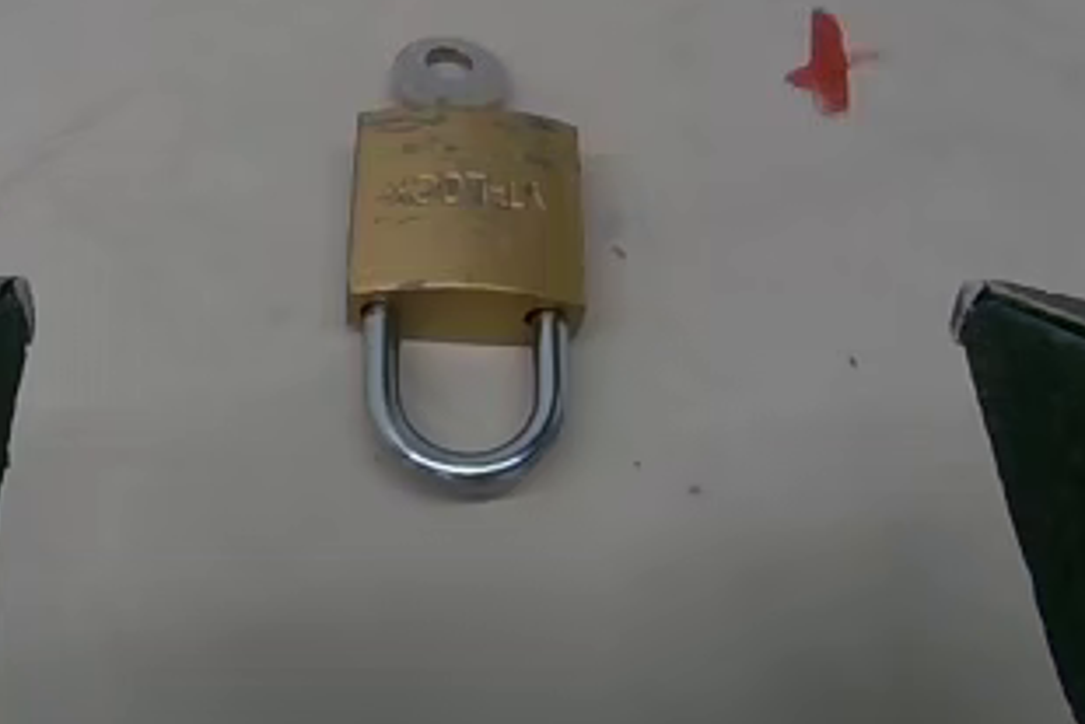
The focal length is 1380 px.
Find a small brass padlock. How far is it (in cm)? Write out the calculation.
Pixel: (463, 183)
Edges: (348, 265), (582, 265)
Span in pixels = 582 - 348 = 234 px
Physical span ~ 2.3 cm
Depth = focal length * physical span / span in pixels = 1380 * 2.3 / 234 = 13.6 cm
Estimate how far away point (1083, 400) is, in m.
0.09
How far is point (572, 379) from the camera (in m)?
0.14
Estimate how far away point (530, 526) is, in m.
0.12
